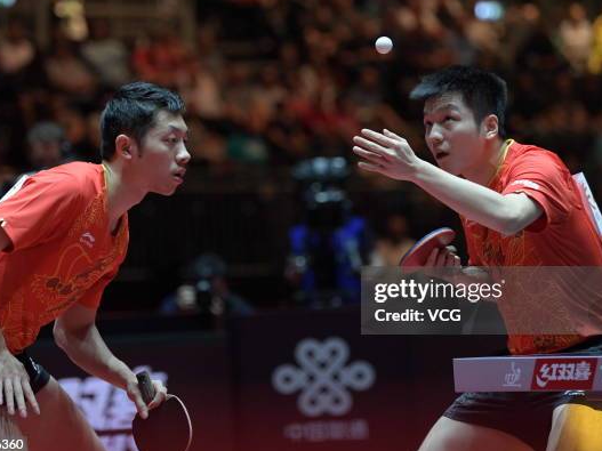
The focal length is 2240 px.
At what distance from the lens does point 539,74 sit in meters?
21.9

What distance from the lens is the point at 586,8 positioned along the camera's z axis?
22.2 meters

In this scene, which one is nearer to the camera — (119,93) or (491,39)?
(119,93)

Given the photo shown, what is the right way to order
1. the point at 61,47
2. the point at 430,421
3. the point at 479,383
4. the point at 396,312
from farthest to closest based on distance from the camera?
1. the point at 61,47
2. the point at 430,421
3. the point at 396,312
4. the point at 479,383

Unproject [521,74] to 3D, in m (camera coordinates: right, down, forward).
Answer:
(2.14, -1.46, 21.70)

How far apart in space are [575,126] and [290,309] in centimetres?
736

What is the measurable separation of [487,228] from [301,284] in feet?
25.3

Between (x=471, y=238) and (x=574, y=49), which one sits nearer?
(x=471, y=238)

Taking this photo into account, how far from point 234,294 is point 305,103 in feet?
12.6

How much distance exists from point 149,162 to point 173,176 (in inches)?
4.4

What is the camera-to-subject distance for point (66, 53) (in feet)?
64.4

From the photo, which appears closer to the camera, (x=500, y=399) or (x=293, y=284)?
(x=500, y=399)

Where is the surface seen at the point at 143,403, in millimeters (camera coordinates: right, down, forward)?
(-587, 663, 8329)

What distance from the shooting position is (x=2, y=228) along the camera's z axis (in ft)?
23.9

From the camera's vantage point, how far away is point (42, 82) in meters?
18.9

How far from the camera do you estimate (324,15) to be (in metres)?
23.2

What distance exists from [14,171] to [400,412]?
464 centimetres

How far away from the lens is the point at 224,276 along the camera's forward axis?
16469 millimetres

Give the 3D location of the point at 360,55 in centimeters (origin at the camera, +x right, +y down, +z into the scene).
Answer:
(59, -168, 2212)

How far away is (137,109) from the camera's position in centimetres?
815

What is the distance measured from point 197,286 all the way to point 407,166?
8195 millimetres

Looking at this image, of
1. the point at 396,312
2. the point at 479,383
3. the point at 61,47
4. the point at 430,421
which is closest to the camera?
the point at 479,383

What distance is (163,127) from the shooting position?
8.17 m
